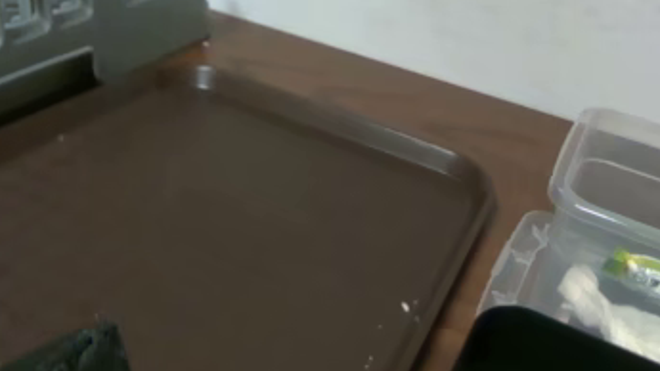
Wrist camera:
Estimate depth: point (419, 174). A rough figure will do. 18 inches
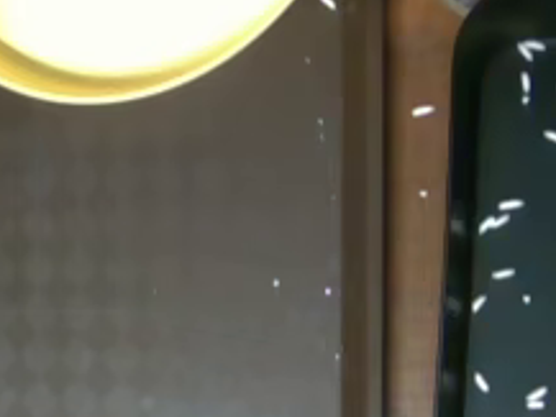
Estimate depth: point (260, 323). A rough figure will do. 12 inches
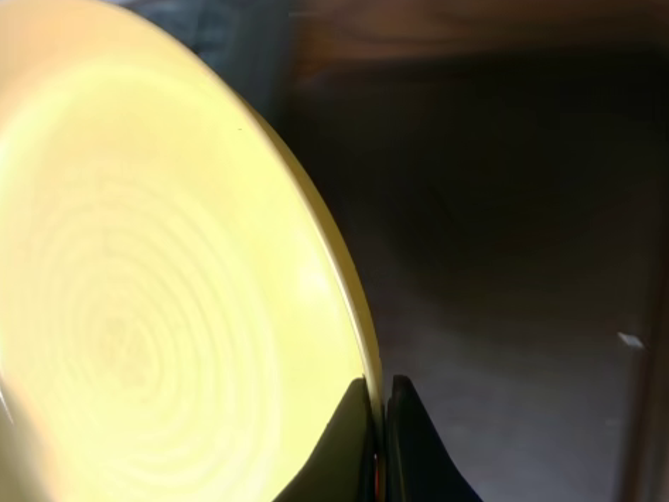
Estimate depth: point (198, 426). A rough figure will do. 6 inches
